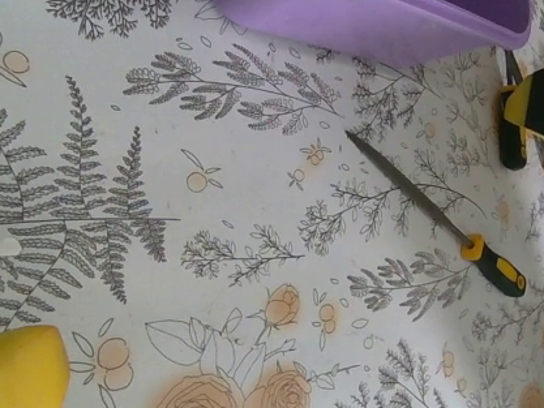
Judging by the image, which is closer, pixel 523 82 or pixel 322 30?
pixel 322 30

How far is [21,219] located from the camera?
0.533 feet

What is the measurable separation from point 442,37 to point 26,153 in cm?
17.1

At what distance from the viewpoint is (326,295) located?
0.237 metres

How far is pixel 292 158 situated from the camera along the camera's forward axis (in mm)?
229

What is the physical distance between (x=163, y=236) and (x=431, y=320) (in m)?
0.167

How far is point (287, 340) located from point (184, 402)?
50 millimetres

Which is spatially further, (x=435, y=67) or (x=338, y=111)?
(x=435, y=67)

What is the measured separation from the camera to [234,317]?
0.206 meters

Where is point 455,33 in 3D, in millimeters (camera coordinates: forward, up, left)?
(208, 73, -79)

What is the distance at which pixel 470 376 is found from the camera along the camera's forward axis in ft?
0.989

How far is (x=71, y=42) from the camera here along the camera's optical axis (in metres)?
0.173

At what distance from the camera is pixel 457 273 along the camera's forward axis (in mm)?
302

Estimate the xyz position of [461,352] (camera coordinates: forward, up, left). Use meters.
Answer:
(0.298, -0.087, -0.111)

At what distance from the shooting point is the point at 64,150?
0.171 metres

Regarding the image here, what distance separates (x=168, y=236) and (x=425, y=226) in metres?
0.157

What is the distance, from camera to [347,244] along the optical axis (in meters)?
0.247

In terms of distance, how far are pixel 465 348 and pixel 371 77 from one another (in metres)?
0.169

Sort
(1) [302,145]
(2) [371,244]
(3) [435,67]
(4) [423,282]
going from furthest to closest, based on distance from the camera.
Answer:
(3) [435,67] → (4) [423,282] → (2) [371,244] → (1) [302,145]

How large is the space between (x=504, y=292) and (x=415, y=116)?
0.132 meters

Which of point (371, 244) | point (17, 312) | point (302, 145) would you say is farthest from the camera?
point (371, 244)

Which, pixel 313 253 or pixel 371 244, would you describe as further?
pixel 371 244

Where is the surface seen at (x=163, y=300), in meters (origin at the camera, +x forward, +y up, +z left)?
(0.189, -0.034, 0.038)
